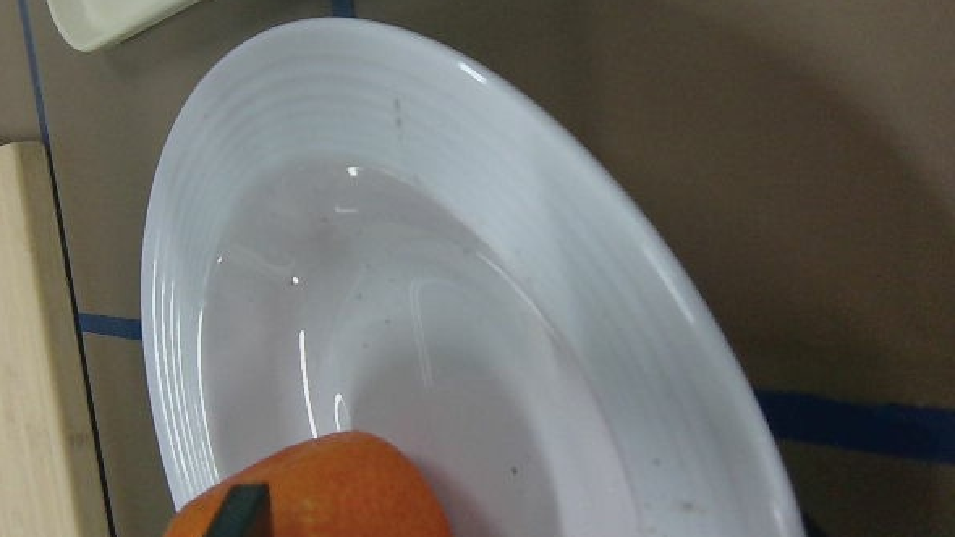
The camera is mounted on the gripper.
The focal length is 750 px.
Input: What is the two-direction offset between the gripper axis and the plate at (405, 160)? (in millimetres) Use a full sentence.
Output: The alignment correction needed for the plate at (405, 160) in the gripper frame is 19 millimetres left and 71 millimetres up.
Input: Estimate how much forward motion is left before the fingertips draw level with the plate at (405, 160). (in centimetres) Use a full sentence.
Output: Ignoring sideways offset, the plate at (405, 160) is ahead of the fingertips along the tool axis by 0.6 centimetres.
